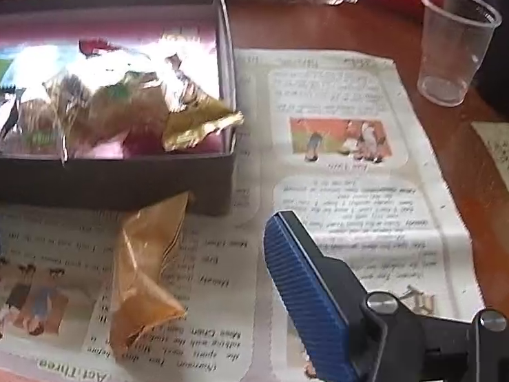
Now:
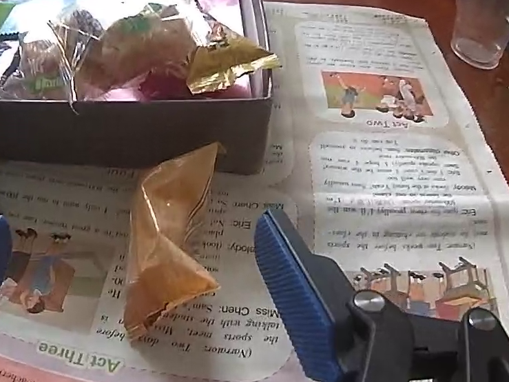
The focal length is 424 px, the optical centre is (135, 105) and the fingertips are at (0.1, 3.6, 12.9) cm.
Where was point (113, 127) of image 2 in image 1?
[100, 178]
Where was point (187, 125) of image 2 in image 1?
[163, 176]
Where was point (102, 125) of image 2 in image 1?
[90, 176]
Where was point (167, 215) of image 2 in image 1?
[144, 254]
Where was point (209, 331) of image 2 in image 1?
[181, 349]
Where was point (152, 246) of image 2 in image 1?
[131, 279]
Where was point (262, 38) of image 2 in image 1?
[232, 95]
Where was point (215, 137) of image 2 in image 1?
[187, 186]
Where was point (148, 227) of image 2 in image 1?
[128, 264]
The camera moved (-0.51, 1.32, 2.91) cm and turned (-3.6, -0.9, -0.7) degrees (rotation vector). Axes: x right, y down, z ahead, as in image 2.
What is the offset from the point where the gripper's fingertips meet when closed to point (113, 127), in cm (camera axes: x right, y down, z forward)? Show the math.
Match in image 1: (100, 178)
Lens distortion: too large to triangulate
Depth by eye ≈ 17.2 cm
Right of the camera = (x - centre x) * depth / focal length = (113 - 135) * 17.2 / 424 = -0.9 cm
Down from the camera = (y - centre y) * depth / focal length = (127 - 105) * 17.2 / 424 = 0.9 cm
From the fingertips = (right, down, depth) - fingertips = (-0.9, 0.9, 17.2) - (0.1, 3.6, 12.9) = (-1.0, -2.7, 4.3) cm
Between the fingers? no
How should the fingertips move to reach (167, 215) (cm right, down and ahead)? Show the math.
Match in image 1: (144, 254)
Lens distortion: small
Without the rotation = (144, 254) rotated by (3.6, 0.9, 0.7) degrees = (149, 225)
Disparity in x = 149 - 167 = -18 px
Pixels from centre = 149 - 135 = 14 px
Depth = (focal length * move right - pixels from centre * move ahead) / disparity = (424 * (-0.51) - 14 * 2.91) / (-18) = (-216.24 - 40.74) / (-18) = -256.98 / (-18) = 14.3 cm
Right of the camera = (x - centre x) * depth / focal length = (167 - 135) * 14.3 / 424 = 1.1 cm
Down from the camera = (y - centre y) * depth / focal length = (215 - 105) * 14.3 / 424 = 3.7 cm
From the fingertips = (right, down, depth) - fingertips = (1.1, 3.7, 14.3) - (0.1, 3.6, 12.9) = (1.0, 0.1, 1.4) cm
Between the fingers? maybe
